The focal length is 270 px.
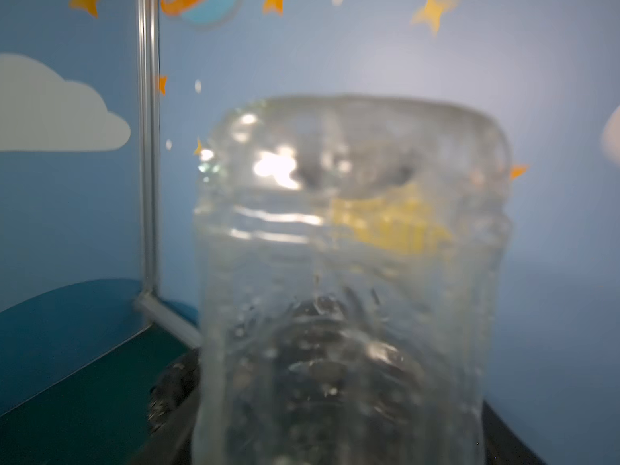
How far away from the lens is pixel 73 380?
717 millimetres

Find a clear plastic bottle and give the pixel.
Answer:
[345, 241]

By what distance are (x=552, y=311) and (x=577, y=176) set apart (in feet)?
0.599

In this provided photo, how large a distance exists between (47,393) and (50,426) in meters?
0.088

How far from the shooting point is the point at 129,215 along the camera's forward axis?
2.377 feet

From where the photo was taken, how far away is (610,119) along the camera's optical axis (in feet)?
0.975

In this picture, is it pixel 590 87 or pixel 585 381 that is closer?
pixel 590 87

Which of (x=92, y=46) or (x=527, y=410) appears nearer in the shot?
(x=527, y=410)

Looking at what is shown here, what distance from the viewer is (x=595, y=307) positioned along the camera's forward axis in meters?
0.353

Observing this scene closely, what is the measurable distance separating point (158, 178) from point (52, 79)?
0.867 feet

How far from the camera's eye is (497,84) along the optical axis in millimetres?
340

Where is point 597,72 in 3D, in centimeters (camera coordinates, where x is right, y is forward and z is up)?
(34.4, 29.2, 17.9)

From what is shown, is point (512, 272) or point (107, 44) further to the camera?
point (107, 44)

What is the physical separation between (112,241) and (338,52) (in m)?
0.684

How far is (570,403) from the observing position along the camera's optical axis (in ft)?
1.308

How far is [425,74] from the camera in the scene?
37.7 cm

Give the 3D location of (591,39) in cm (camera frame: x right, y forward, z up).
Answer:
(33.3, 28.6, 21.4)

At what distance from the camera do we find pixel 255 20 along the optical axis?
1.590 feet
